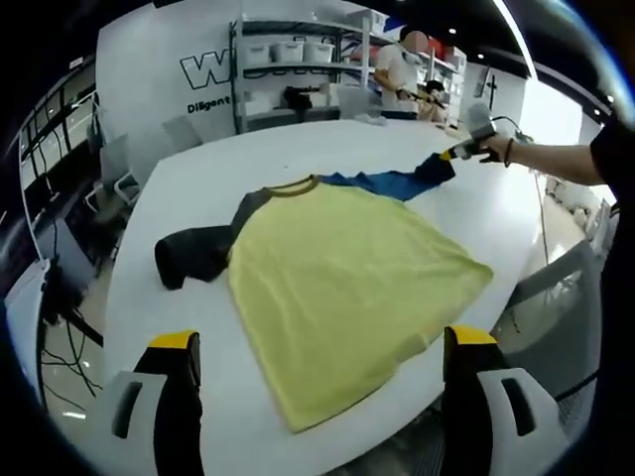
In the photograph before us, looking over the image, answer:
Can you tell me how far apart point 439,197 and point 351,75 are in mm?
3095

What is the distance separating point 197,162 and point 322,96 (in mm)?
2075

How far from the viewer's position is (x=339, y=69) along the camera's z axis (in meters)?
2.307

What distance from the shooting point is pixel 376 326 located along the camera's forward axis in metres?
0.225

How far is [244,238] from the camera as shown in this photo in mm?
328

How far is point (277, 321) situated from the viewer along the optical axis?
22.9 cm

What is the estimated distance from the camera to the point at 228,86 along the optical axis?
185.0 centimetres

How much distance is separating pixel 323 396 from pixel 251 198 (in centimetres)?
37.9

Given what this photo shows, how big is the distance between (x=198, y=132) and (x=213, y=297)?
2.552 metres

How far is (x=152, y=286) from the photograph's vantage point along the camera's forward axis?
0.256 metres

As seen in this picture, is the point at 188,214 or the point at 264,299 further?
the point at 188,214

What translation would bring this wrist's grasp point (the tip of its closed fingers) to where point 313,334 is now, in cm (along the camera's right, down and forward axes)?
(-0.8, 5.8, 9.4)

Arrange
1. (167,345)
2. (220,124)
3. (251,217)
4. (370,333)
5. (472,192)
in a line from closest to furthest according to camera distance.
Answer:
(167,345) < (370,333) < (251,217) < (472,192) < (220,124)

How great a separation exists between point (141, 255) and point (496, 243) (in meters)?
0.733

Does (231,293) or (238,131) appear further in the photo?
(238,131)

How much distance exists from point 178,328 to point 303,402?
0.184 m

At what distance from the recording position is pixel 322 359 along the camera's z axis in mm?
196

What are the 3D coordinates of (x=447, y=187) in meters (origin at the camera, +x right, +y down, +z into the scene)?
(0.353, -0.140, 0.504)

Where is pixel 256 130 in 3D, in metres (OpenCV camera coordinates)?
(-0.804, -1.320, 2.258)

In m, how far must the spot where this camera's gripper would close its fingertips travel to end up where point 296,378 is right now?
0.111

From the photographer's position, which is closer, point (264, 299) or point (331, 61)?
point (264, 299)

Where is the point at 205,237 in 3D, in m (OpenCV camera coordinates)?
(-0.193, -0.001, 0.313)

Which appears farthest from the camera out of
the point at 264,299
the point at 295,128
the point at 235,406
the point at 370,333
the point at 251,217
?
the point at 295,128

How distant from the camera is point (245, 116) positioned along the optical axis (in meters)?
1.710

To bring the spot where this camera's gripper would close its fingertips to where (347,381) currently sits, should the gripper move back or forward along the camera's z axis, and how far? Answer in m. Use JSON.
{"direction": "forward", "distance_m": 0.053}

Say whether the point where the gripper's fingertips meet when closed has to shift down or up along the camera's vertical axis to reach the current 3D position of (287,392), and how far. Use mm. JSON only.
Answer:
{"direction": "down", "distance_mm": 104}

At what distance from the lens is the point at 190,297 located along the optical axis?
0.824 feet
